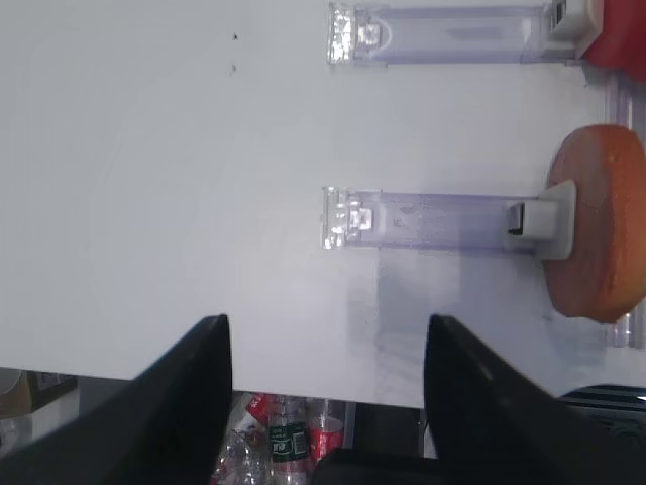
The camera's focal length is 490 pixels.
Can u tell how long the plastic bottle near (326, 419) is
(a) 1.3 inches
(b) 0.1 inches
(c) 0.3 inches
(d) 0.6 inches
a
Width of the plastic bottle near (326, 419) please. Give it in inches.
0.8 inches
